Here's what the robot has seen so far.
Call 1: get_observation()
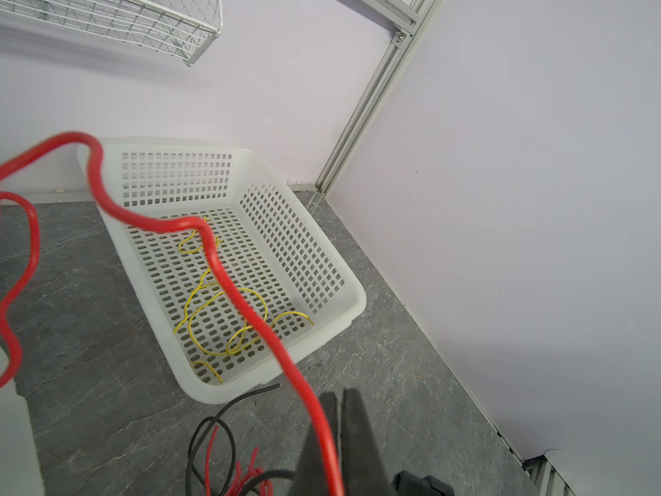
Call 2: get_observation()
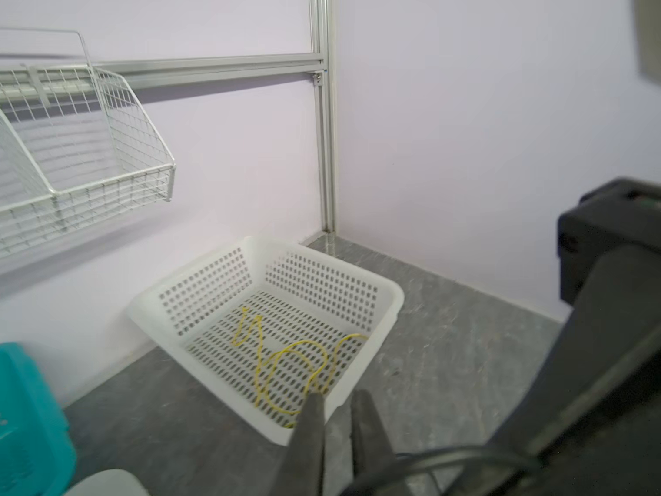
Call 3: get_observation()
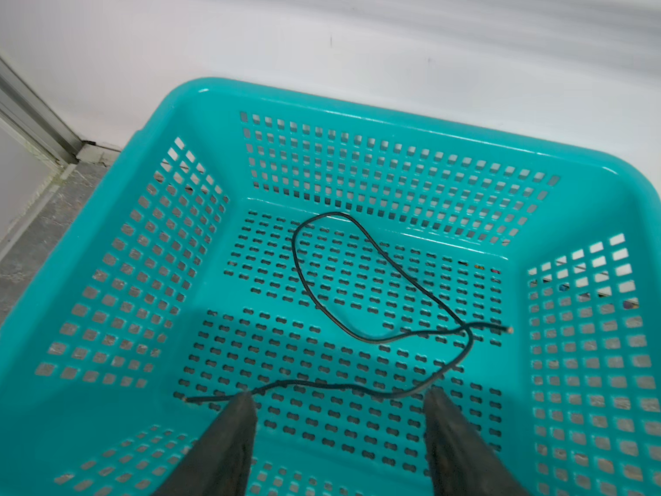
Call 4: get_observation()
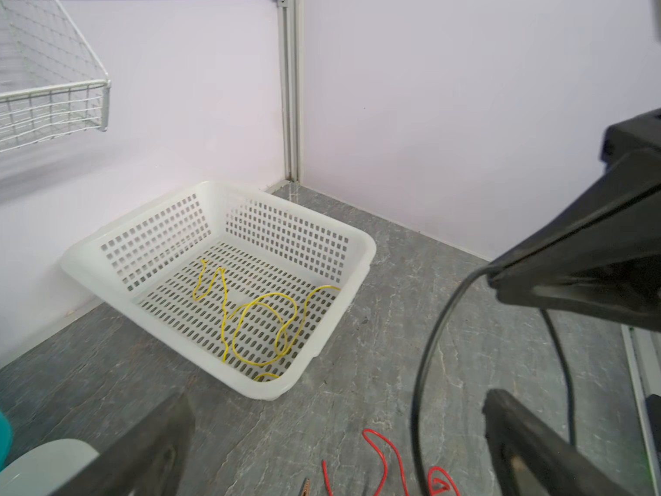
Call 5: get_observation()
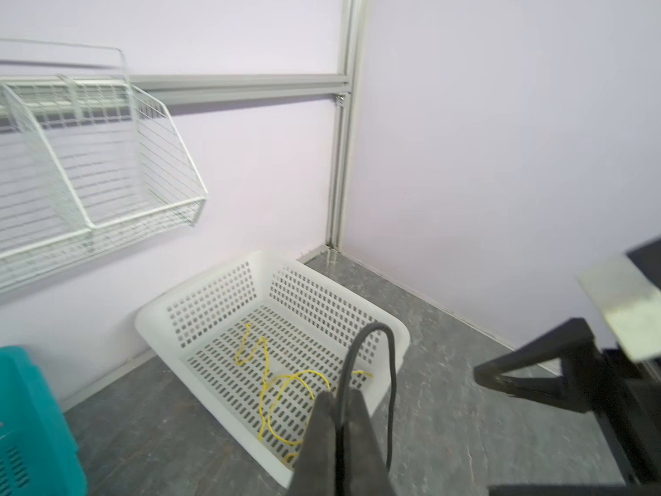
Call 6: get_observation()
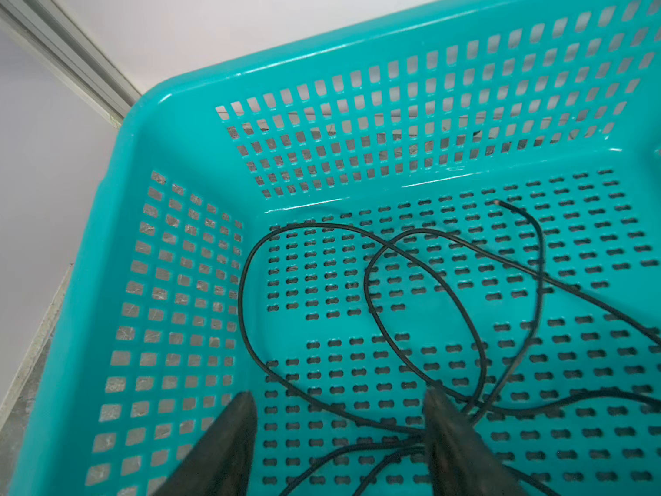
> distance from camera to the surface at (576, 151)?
204mm
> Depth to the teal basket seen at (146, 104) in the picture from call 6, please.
172mm
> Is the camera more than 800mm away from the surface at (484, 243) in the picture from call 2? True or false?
False
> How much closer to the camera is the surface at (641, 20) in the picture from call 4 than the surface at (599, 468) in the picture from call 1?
124mm
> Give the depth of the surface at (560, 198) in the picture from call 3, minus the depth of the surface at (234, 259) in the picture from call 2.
-349mm
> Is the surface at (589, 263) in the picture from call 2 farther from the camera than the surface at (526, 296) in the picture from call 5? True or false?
False
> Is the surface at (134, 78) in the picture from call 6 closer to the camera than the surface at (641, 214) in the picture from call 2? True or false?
False
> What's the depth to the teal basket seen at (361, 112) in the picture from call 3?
215mm
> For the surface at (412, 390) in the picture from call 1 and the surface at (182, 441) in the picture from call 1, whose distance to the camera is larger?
The surface at (412, 390) in the picture from call 1
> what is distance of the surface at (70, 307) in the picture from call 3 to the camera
171mm
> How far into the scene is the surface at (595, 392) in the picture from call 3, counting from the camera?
179mm
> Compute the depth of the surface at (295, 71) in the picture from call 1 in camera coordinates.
522mm
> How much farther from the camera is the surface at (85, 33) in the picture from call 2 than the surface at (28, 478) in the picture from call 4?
146mm
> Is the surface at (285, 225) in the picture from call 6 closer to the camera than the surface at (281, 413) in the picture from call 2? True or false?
True
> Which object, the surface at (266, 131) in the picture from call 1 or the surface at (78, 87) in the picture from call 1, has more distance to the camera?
The surface at (266, 131) in the picture from call 1
